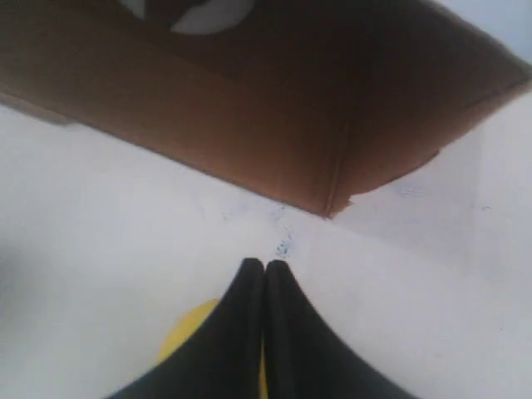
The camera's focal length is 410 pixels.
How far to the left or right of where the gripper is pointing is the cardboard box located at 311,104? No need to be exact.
1 in to the right
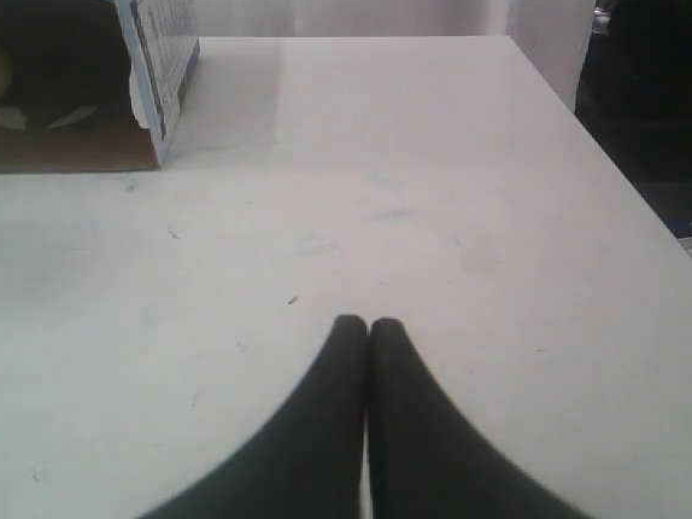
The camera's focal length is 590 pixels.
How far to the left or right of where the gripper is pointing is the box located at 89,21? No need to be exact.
7 in to the left
